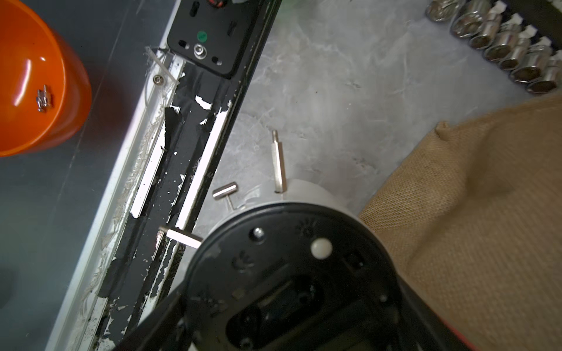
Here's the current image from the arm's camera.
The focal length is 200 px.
Input: how much further back is pixel x=148, y=185 compared to pixel x=387, y=299
I need it in millimetres. Digits only.
Output: 141
Input: camera to pixel x=146, y=291 distance pls
I need it in millimetres. Digits only.
Output: 222
Input: Work out which of pixel x=270, y=45 and pixel x=297, y=337 is closer to the camera.
Output: pixel x=297, y=337
Input: What's the depth to pixel x=210, y=177 in millimetres? Digits only.
Output: 223
